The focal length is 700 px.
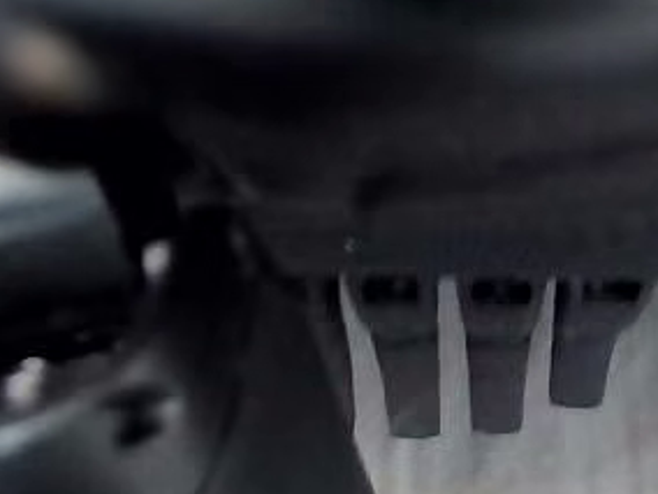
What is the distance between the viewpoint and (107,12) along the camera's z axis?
0.06m

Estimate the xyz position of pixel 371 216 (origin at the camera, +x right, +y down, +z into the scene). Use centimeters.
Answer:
(0.4, -0.3, 6.7)

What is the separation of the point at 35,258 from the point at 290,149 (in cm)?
2.1

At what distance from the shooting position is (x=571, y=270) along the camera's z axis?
0.236ft

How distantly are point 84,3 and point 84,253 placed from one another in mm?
18

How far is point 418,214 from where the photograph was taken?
6.6 cm

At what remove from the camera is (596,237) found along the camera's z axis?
6.7 centimetres

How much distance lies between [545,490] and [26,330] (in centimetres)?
64.2

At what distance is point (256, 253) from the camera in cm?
7.0

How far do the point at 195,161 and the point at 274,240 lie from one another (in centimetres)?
1.0

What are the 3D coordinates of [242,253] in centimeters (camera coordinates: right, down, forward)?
(-0.8, 0.1, 6.9)

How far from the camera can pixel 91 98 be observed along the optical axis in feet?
0.20

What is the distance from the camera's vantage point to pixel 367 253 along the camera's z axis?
72mm

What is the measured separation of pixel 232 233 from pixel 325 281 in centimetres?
1.6

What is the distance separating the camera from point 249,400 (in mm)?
67

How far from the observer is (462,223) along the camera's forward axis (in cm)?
6.7

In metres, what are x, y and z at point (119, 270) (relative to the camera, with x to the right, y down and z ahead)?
(-0.016, 0.002, 0.062)
